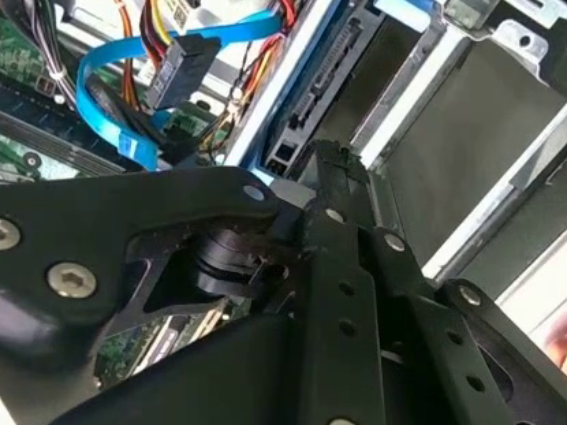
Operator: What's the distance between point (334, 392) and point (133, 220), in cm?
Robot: About 4.2 cm.
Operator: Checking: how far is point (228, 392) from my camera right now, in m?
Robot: About 0.070 m.
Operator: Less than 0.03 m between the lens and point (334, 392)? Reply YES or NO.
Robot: NO.
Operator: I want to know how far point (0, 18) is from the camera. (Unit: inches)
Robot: About 11.9 in.
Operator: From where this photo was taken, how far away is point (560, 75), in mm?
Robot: About 152 mm.
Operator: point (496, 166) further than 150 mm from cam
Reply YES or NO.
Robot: YES.
